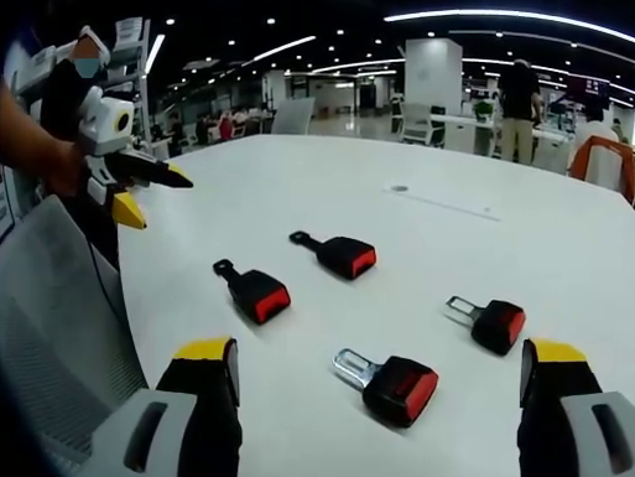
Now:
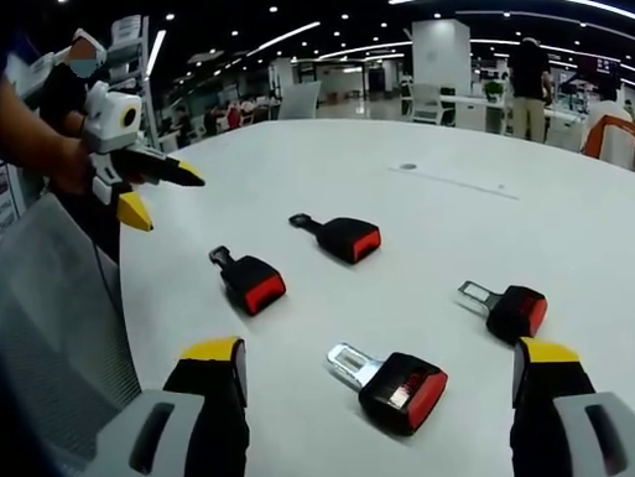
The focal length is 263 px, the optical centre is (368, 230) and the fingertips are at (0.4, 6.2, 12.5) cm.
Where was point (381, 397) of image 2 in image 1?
[383, 393]
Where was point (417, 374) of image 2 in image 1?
[413, 374]
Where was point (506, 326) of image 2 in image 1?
[489, 335]
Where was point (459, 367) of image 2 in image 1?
[448, 370]
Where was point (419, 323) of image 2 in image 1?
[411, 333]
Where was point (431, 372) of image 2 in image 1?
[425, 372]
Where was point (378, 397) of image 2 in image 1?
[380, 393]
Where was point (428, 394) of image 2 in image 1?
[422, 391]
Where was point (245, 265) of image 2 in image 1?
[252, 279]
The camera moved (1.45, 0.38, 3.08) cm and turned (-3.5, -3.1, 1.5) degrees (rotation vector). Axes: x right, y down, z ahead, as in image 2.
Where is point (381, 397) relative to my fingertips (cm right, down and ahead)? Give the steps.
Same point in image 1: (383, 393)
Lens distortion: large, but it has little effect on this depth
With the camera's turn undone = (383, 393) rotated by (3.5, 3.1, -1.5) degrees = (401, 372)
Parallax in y = 372 - 397 = -25 px
Pixels from centre = 372 - 230 = 142 px
Depth = (focal length * move down - pixels from centre * move ahead) / parallax = (263 * 0.38 - 142 * 3.08) / (-25) = (99.94 - 437.36) / (-25) = -337.42 / (-25) = 13.5 cm
Right of the camera ~ 0.7 cm
Down from the camera ~ 10.0 cm
From the fingertips = (right, down, depth) - fingertips = (0.7, 10.0, 13.5) - (0.4, 6.2, 12.5) = (0.3, 3.8, 1.0) cm
Between the fingers? no
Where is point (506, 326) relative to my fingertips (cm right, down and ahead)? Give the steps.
Same point in image 1: (489, 335)
Lens distortion: too large to triangulate
Estimated depth ~ 18.9 cm
Right of the camera ~ 11.6 cm
Down from the camera ~ 8.0 cm
From the fingertips = (right, down, depth) - fingertips = (11.6, 8.0, 18.9) - (0.4, 6.2, 12.5) = (11.2, 1.8, 6.4) cm
Between the fingers? no
